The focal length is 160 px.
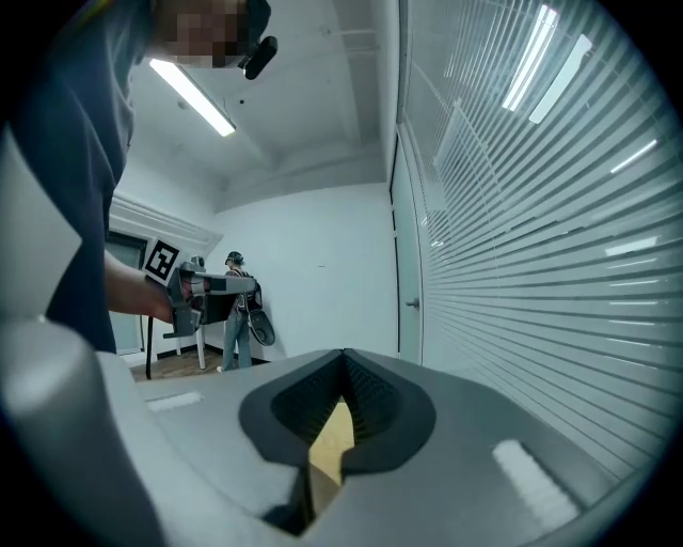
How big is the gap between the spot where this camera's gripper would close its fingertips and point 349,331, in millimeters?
1775

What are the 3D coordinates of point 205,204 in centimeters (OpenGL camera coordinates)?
(-257.5, 125.9, -232.4)

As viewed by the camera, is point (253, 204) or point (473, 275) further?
point (253, 204)

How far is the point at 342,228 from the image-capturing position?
1.913 metres

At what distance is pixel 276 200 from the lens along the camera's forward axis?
7.214ft

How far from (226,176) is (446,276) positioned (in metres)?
3.811

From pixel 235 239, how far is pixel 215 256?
22.37 inches

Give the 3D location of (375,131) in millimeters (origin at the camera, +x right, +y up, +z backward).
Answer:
(446, 1995, -1844)

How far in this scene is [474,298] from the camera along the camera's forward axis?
0.365 metres

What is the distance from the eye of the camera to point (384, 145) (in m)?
1.561

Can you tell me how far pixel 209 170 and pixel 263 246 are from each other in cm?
206.8

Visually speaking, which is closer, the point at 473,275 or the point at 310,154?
the point at 473,275

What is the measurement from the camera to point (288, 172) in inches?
87.33

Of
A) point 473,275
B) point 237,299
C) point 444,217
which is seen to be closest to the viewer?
point 237,299

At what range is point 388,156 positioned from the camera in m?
1.373

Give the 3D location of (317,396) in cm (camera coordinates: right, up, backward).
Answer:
(-1.5, -7.0, -7.6)

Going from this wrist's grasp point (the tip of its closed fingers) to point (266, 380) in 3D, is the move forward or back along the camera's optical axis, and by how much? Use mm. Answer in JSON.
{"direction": "back", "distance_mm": 45}

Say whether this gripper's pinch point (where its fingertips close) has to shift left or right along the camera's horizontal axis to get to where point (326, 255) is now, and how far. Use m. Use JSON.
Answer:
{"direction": "left", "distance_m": 0.206}

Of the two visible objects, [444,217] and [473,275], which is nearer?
[473,275]

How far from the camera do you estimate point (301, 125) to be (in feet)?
5.732

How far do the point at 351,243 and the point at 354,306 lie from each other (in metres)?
0.729

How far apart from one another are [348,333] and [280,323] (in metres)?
0.909

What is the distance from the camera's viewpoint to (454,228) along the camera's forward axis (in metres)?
0.468

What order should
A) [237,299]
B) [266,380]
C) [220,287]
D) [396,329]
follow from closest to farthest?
[266,380], [220,287], [237,299], [396,329]

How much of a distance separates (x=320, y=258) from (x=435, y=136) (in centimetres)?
164.2

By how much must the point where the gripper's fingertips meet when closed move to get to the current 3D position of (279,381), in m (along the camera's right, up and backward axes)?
(-0.022, 0.003, 0.044)

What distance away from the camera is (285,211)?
213.7cm
